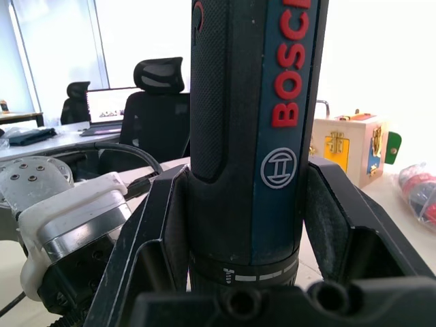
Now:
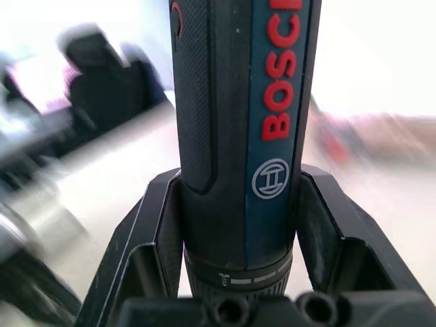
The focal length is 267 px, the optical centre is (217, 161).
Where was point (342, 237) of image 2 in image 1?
on the gripper
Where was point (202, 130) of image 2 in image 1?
on the gripper
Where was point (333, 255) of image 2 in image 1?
on the gripper
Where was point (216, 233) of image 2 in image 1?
on the gripper
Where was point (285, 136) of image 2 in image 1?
on the gripper
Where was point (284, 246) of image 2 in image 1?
on the gripper
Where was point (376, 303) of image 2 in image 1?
on the gripper
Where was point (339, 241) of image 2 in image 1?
on the gripper
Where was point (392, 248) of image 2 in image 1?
on the gripper
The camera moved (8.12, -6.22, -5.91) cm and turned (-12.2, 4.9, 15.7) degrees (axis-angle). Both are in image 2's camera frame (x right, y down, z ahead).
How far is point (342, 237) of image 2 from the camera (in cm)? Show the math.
Same point in image 1: it moves with the camera, so can't triangulate
Depth ≈ 5.8 cm
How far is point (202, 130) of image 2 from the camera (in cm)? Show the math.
Same point in image 1: it moves with the camera, so can't triangulate
Depth ≈ 6.4 cm
